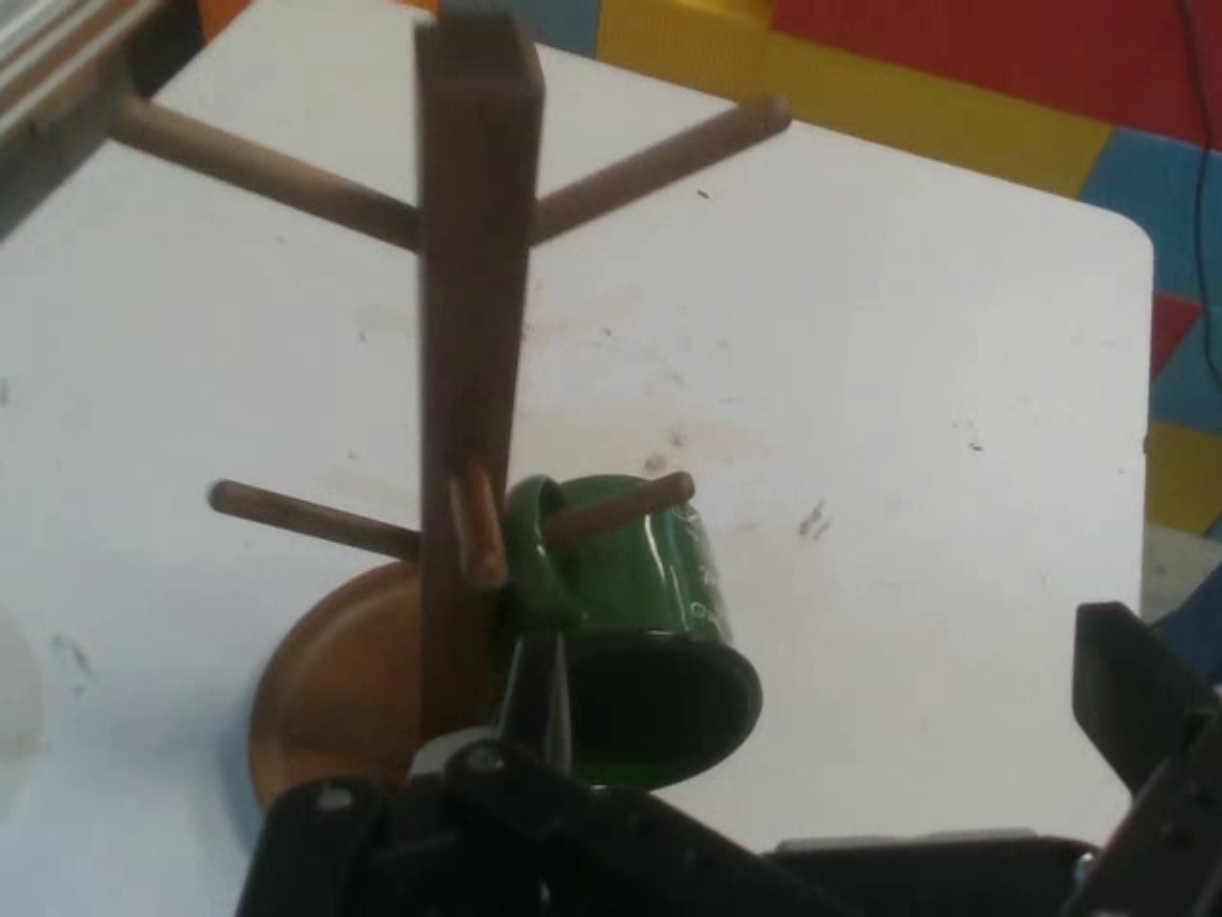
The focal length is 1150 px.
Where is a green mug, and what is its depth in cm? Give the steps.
Position in the image: (663, 698)
Opposite edges: (566, 482), (674, 780)
Size in pixels = √((674 − 566)² + (780 − 482)²) = 317 px
Physical size ≈ 10.6 cm
Depth = focal length × physical size / size in pixels = 1150 × 10.6 / 317 = 38.5 cm
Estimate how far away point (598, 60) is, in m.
1.031
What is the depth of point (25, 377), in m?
0.542
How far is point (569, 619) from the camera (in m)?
0.344
